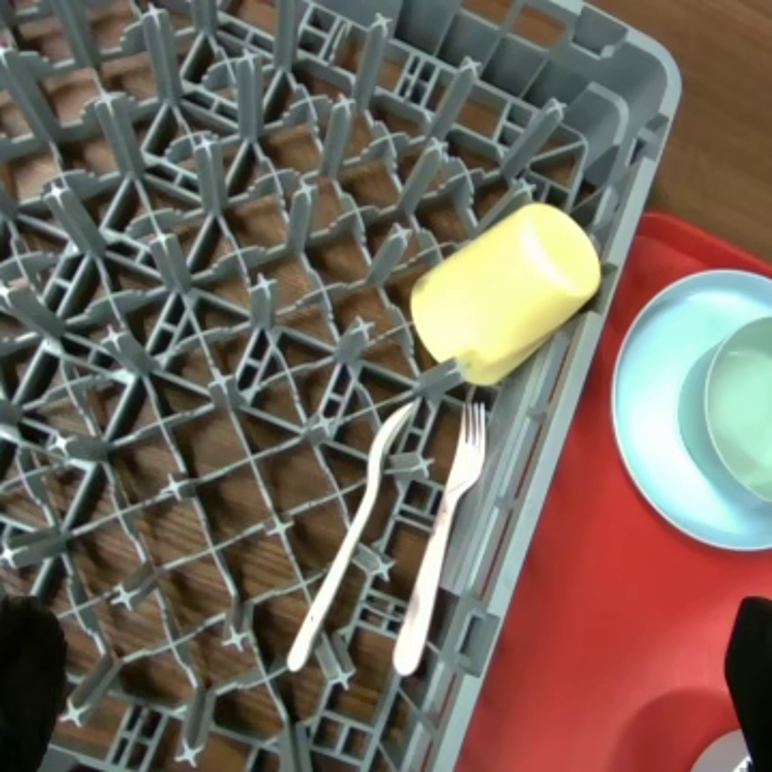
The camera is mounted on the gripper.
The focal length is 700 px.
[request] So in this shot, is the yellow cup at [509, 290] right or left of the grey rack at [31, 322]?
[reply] right
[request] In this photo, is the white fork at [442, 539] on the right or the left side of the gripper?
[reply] right
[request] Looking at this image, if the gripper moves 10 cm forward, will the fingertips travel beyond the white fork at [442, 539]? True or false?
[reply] false
